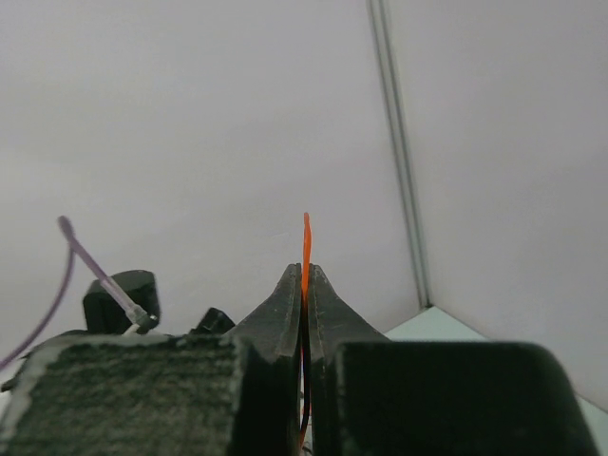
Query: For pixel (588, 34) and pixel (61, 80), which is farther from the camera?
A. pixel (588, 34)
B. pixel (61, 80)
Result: B
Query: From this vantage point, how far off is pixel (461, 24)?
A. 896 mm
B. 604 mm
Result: B
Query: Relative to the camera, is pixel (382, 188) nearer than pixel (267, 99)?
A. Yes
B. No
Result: B
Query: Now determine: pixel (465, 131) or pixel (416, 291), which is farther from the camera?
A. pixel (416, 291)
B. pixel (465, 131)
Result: A
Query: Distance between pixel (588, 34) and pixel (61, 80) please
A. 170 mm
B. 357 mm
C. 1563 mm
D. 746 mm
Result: D
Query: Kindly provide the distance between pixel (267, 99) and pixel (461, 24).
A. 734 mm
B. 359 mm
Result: B
